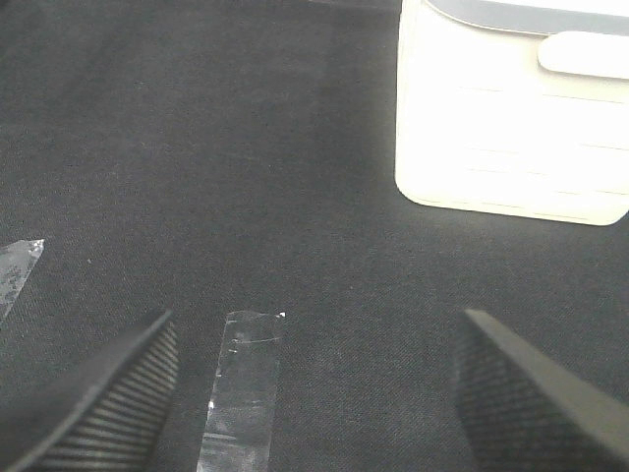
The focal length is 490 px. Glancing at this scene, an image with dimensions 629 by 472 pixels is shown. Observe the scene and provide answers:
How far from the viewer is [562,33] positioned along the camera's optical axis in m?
0.30

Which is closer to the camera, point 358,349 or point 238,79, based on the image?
point 358,349

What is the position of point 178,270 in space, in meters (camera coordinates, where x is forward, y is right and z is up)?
(0.406, -0.112, -0.043)

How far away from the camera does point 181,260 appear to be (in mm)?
413

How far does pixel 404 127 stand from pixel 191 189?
0.668 ft

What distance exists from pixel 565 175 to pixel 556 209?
0.04m

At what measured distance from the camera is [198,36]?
2.014ft

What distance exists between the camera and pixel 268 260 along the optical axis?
417 mm

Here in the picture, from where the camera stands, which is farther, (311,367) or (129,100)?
(129,100)

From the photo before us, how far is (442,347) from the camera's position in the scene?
1.232 feet

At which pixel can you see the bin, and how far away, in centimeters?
(510,118), 36.6 centimeters

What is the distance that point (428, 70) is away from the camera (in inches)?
14.18

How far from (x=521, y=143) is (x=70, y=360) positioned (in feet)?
1.23

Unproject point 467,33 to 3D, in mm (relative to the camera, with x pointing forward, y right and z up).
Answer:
(322, 99, 120)

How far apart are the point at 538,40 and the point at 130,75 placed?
0.43 metres

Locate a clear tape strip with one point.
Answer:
(242,392)

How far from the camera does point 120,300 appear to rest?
388 mm

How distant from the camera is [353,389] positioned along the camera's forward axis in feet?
1.16
